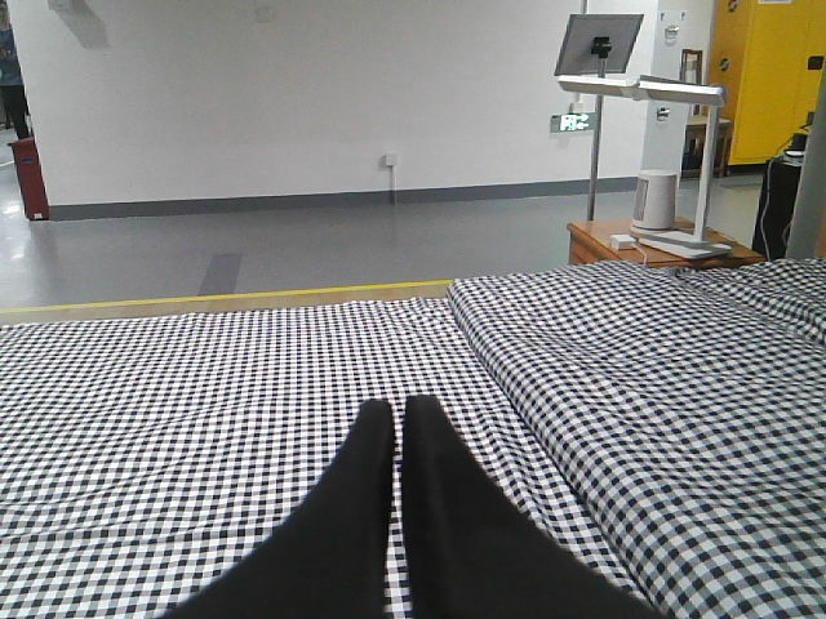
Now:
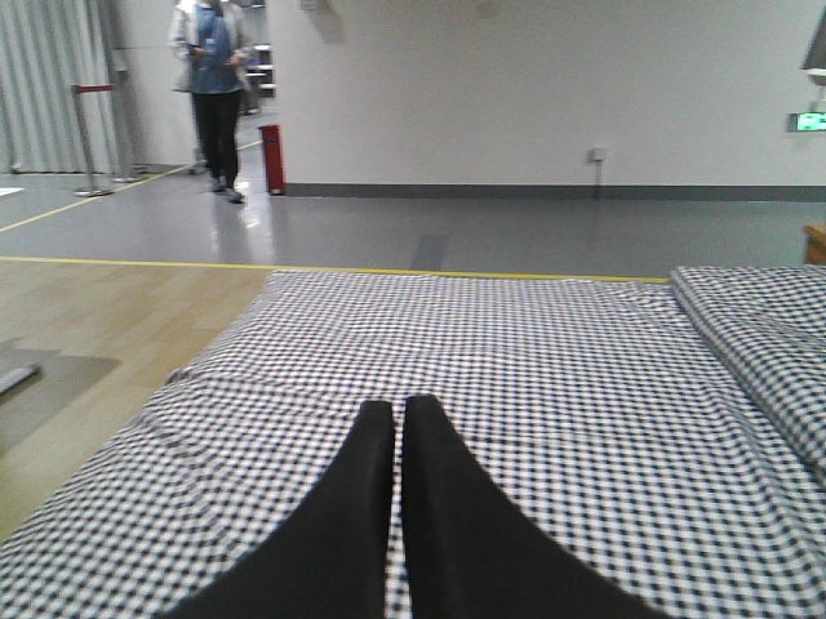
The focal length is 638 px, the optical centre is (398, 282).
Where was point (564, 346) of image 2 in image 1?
[341, 385]
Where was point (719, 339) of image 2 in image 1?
[492, 358]
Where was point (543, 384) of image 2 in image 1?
[314, 440]
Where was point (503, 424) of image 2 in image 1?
[262, 505]
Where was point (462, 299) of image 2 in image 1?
[231, 340]
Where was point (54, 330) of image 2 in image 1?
out of view
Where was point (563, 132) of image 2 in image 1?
[352, 139]
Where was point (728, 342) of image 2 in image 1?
[500, 360]
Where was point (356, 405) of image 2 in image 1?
[73, 512]
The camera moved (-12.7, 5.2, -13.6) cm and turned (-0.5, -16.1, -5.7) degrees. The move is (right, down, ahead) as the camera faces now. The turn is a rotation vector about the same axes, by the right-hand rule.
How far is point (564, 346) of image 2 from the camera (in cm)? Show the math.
Match in image 1: (341, 385)
Lens distortion: small
With the camera's turn undone = (341, 385) rotated by (0.5, 16.1, 5.7) degrees = (512, 383)
Parallax in x = 512 − 564 = -52 px
Pixels from centre = 512 − 398 = 114 px
Depth = (focal length × move right − pixels from centre × move ahead) / parallax = (638 × (-12.7) − 114 × (-13.6)) / (-52) = (-8102.6 − (-1550.4)) / (-52) = -6552.2 / (-52) = 126.0 cm
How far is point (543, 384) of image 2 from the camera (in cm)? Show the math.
Match in image 1: (314, 440)
Lens distortion: small
With the camera's turn undone = (314, 440) rotated by (0.5, 16.1, 5.7) degrees = (479, 434)
Parallax in x = 479 − 543 = -64 px
Pixels from centre = 479 − 398 = 81 px
Depth = (focal length × move right − pixels from centre × move ahead) / parallax = (638 × (-12.7) − 81 × (-13.6)) / (-64) = (-8102.6 − (-1101.6)) / (-64) = -7001 / (-64) = 109.4 cm
